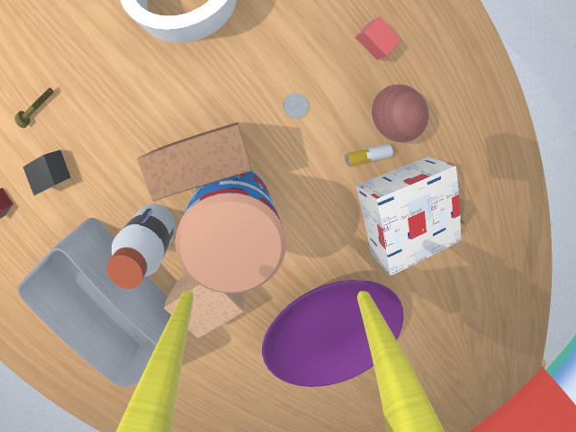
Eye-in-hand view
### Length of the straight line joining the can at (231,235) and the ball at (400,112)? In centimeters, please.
17.6 centimeters.

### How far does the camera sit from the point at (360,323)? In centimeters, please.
36.8 centimeters.

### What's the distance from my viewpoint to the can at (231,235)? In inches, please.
7.0 inches.

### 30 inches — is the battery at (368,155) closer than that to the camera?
Yes.

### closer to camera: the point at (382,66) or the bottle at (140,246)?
The bottle at (140,246).

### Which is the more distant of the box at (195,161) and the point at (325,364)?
The point at (325,364).

